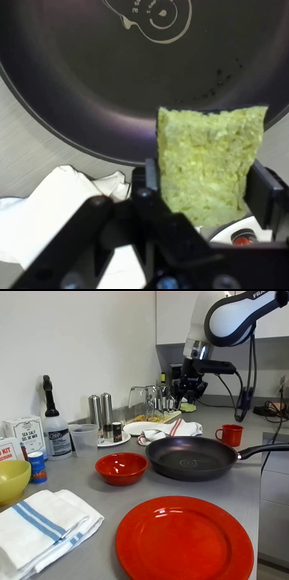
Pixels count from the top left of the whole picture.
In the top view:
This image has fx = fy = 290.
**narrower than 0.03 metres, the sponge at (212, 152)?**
no

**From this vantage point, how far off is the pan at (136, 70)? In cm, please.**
32.5 centimetres or so.

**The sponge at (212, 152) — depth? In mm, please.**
Estimated at 144 millimetres.

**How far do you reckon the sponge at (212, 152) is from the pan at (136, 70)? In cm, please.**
The distance is about 20.4 centimetres.

